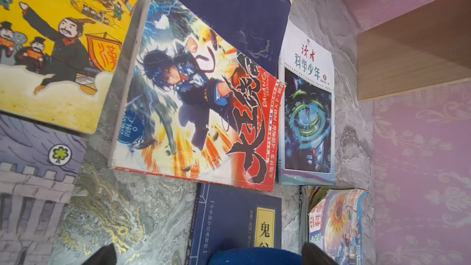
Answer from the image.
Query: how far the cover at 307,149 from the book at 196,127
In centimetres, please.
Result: 24.1
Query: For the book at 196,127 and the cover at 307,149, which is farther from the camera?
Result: cover
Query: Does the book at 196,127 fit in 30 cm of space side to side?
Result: yes
